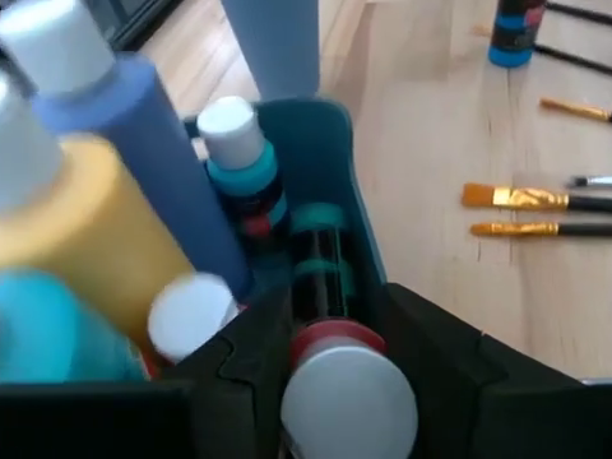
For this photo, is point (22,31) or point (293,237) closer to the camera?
point (22,31)

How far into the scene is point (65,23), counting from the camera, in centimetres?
12.0 cm

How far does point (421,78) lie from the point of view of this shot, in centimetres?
35.0 cm

